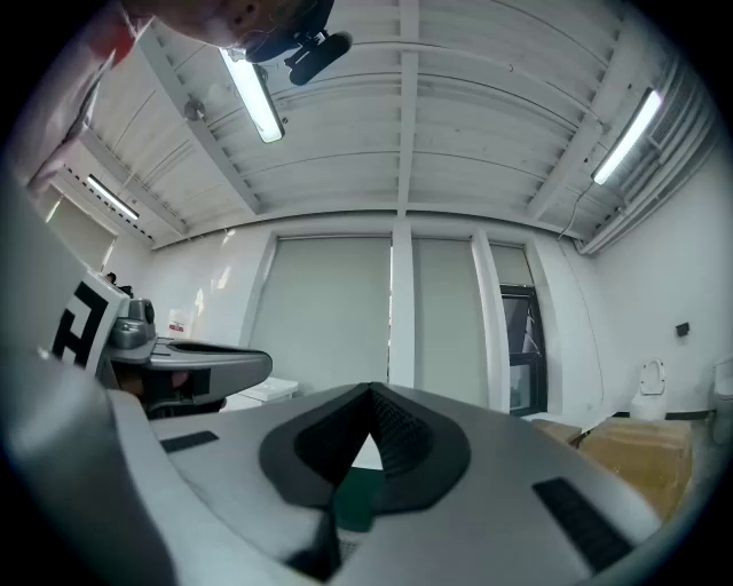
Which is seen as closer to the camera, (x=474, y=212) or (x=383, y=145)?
(x=383, y=145)

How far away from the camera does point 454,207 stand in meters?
1.72

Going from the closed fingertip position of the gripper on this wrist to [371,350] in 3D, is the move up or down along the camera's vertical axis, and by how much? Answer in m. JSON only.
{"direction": "down", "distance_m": 0.451}

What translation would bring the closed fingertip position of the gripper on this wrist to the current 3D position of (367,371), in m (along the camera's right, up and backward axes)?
(-0.017, -0.636, -1.464)

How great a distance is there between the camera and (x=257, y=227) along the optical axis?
214.3 centimetres

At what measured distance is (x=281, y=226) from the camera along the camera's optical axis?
6.837ft

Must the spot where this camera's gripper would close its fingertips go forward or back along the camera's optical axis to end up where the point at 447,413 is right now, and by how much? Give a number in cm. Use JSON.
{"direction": "back", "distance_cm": 4.0}

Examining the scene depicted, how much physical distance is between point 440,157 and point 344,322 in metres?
1.94

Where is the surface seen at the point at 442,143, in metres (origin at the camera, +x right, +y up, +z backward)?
(0.682, 1.450, -1.233)

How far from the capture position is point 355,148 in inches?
53.80

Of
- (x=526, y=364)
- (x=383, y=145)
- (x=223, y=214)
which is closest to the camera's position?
(x=383, y=145)

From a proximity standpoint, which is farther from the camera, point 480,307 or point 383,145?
point 480,307

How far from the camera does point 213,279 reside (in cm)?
192.6

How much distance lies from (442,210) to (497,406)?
6.952 feet

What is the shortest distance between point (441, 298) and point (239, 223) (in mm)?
2889

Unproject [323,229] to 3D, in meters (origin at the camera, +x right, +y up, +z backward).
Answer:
(-0.584, 0.878, -2.083)

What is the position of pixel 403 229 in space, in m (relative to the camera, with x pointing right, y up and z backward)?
(0.398, 0.806, -1.927)

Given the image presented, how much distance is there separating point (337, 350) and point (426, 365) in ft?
2.88

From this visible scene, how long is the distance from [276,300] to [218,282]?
0.98m

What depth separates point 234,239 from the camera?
212.7 cm

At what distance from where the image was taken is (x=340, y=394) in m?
0.09

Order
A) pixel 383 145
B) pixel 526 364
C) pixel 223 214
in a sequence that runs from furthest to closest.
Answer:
pixel 223 214
pixel 526 364
pixel 383 145

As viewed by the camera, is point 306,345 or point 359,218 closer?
point 306,345

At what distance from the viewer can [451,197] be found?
1.77 metres

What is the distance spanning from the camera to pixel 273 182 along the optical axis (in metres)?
1.70

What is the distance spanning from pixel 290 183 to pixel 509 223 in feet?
9.02

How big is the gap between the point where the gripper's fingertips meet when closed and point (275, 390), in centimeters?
136.6
